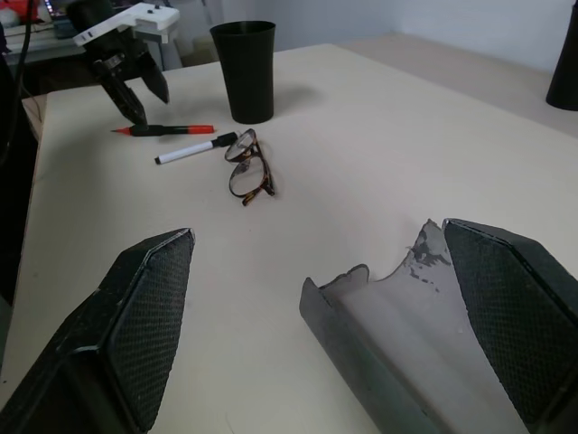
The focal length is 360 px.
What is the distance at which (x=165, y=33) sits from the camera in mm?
388

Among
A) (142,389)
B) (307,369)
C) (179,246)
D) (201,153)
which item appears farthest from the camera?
(201,153)

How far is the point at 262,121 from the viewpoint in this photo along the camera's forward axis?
19.27 inches

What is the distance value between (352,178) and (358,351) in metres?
0.21

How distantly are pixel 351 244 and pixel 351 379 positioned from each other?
0.386 feet

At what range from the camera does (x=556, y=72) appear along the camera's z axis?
48.2cm

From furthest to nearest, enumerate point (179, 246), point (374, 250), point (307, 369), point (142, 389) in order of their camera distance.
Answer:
point (374, 250)
point (307, 369)
point (179, 246)
point (142, 389)

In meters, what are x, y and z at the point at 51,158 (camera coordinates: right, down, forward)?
(-0.300, -0.078, 0.450)

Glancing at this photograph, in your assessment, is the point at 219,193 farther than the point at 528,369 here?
Yes

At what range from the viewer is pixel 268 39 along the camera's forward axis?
1.416 feet

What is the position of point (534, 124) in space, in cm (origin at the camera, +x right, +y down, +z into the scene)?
(31.5, -12.1, 44.9)

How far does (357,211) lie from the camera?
1.080ft

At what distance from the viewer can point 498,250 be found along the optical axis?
7.6 centimetres

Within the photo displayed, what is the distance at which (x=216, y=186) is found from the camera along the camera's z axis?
0.37 metres

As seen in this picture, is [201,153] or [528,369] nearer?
[528,369]

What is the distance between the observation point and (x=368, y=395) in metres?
0.19

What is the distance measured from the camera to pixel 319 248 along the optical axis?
0.29 metres

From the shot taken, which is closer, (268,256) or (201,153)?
(268,256)

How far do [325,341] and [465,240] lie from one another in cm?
14.9

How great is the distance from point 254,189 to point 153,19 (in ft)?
0.71

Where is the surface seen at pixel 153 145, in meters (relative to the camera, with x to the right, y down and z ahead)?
(-0.170, -0.096, 0.460)

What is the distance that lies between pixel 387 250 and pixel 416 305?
5.3cm

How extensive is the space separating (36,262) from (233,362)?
0.21 meters
